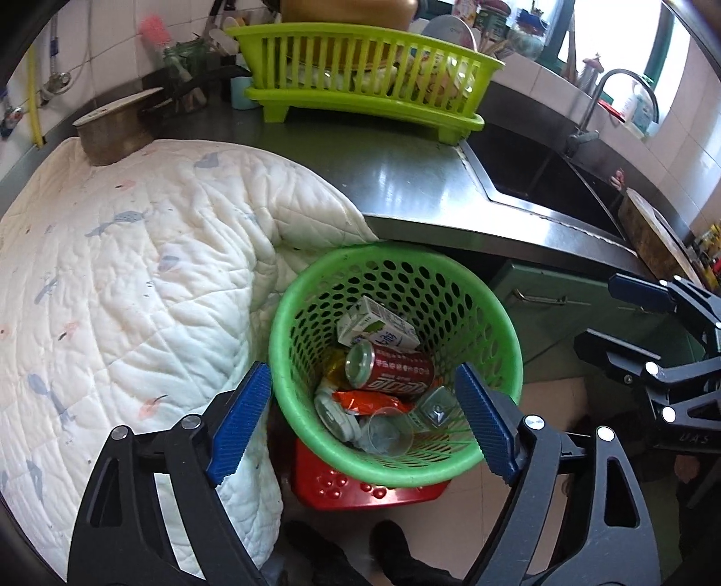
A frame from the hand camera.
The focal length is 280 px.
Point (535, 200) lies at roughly 69.6 cm from the camera.
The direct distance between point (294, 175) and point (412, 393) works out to 30.6 cm.
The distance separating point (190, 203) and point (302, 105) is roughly 25.4 cm.
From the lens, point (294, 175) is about 27.3 cm away.
